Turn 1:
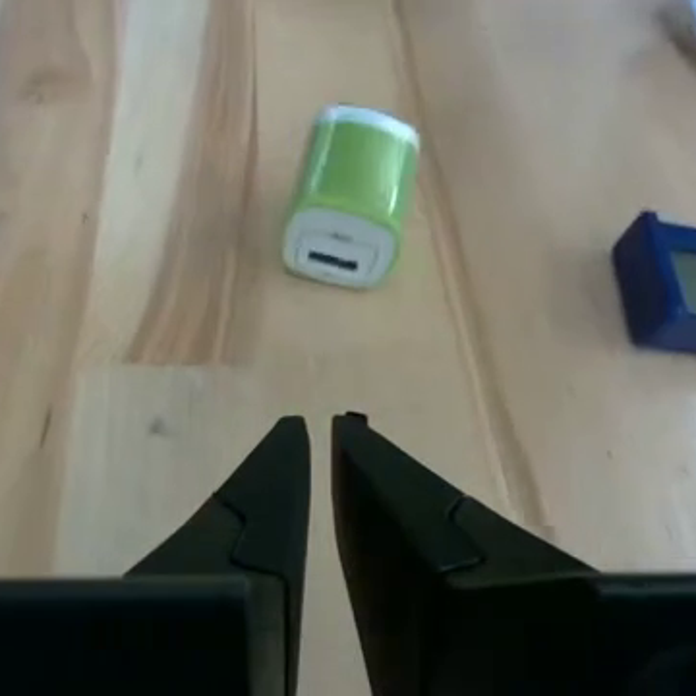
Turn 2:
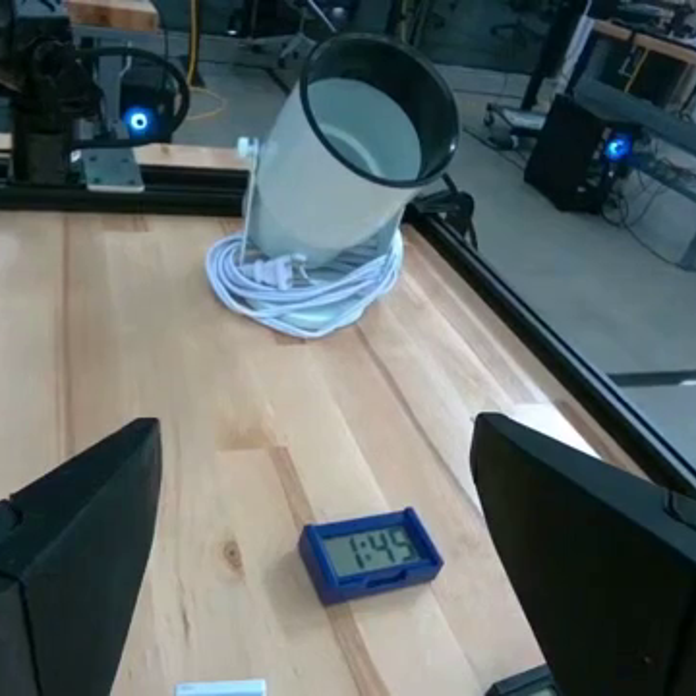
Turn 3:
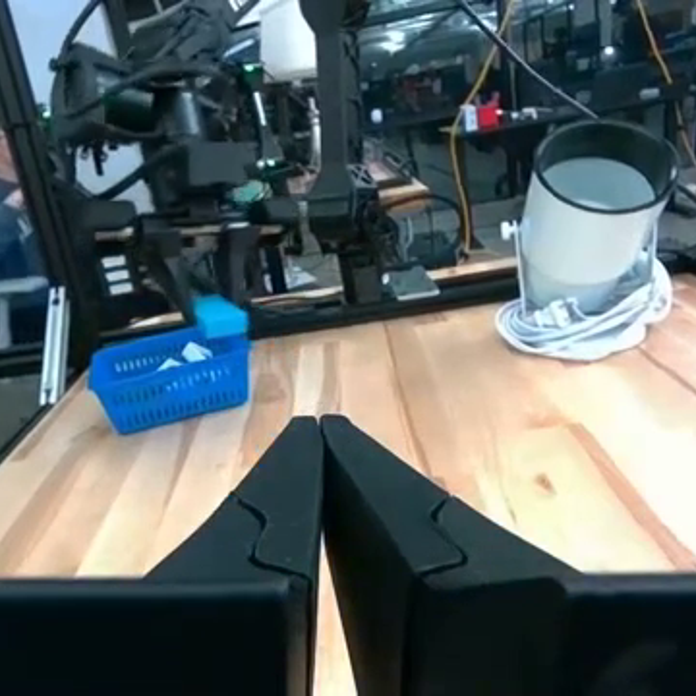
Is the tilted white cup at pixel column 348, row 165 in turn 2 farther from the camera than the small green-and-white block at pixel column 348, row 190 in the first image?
Yes.
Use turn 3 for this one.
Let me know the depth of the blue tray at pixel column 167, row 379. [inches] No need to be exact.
23 inches.
